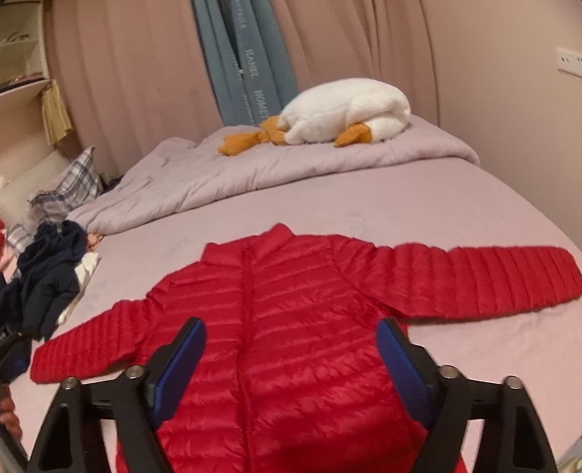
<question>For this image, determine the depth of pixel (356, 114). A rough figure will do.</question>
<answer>About 74 centimetres from the camera.</answer>
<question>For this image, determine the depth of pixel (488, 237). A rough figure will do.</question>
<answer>About 39 centimetres from the camera.</answer>
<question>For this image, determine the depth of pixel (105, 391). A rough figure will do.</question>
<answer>About 6 centimetres from the camera.</answer>
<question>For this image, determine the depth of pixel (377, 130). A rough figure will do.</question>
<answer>About 75 centimetres from the camera.</answer>
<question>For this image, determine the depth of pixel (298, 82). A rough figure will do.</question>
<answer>About 121 centimetres from the camera.</answer>
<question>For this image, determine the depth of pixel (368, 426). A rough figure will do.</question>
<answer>About 19 centimetres from the camera.</answer>
